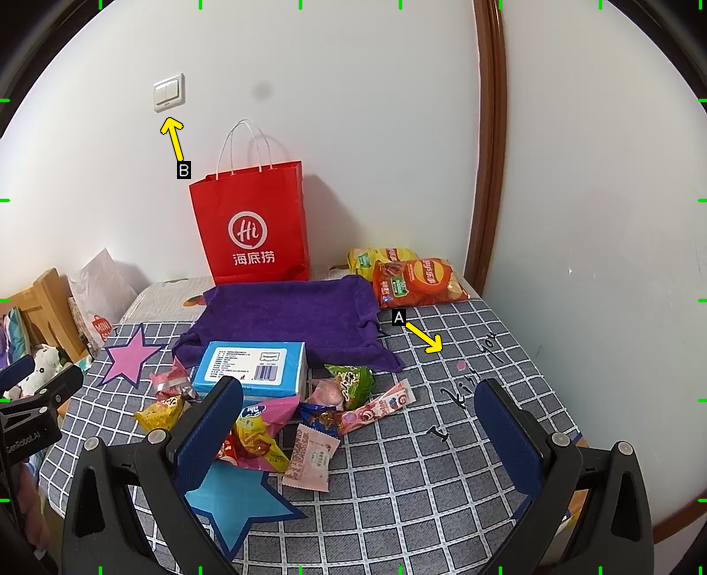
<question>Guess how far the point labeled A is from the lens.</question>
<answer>Around 44.9 centimeters</answer>
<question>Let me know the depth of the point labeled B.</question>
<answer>Around 42.7 centimeters</answer>
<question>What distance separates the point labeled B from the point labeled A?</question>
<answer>Around 79.0 centimeters</answer>
